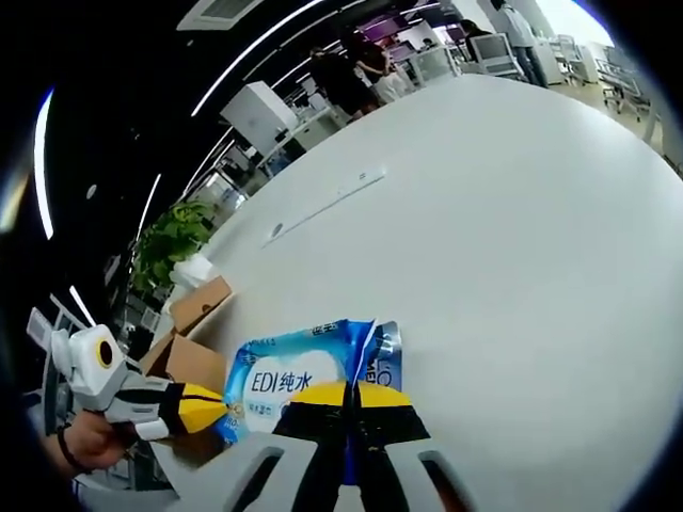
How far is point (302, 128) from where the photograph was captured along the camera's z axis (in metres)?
2.542

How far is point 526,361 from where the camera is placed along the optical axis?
0.097m

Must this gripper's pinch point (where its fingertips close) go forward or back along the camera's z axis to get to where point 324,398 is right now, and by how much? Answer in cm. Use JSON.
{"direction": "back", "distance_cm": 4.1}

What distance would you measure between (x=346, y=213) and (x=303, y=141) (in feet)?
9.937

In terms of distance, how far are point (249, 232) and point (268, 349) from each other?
1.760 feet

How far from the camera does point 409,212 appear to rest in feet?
0.779

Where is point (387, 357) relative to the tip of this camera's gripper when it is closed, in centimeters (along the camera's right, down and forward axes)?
(1.2, -0.3, 0.7)

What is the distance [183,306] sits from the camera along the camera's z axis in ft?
0.851

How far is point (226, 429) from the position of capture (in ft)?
0.467

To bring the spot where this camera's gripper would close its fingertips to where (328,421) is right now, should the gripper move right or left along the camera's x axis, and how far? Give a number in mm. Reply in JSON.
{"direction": "left", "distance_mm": 20}

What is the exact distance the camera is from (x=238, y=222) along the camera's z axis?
0.854 m

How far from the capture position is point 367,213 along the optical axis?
28.5 centimetres

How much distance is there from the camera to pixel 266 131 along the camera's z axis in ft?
13.782

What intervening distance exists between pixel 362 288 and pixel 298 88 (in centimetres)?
655.7

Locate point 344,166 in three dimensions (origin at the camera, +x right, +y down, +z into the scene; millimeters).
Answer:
(-15, -235, 451)

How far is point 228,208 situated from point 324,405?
6.328 m

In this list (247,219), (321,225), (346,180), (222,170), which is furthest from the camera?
(222,170)

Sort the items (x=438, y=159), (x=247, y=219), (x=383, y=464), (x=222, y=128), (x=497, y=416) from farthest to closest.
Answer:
(x=222, y=128) > (x=247, y=219) > (x=438, y=159) > (x=497, y=416) > (x=383, y=464)

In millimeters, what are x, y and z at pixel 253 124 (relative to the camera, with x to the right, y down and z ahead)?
(-2271, -3513, 4029)

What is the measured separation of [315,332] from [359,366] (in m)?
0.055

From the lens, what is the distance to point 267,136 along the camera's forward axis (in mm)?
4281

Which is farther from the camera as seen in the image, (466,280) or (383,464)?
(466,280)

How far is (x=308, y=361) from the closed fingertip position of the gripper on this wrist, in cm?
4.5

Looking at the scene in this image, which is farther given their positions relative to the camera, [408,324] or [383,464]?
[408,324]

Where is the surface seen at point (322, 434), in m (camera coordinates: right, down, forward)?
(-0.010, 0.054, 0.063)

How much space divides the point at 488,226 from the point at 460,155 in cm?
14.2

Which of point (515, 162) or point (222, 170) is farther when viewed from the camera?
point (222, 170)
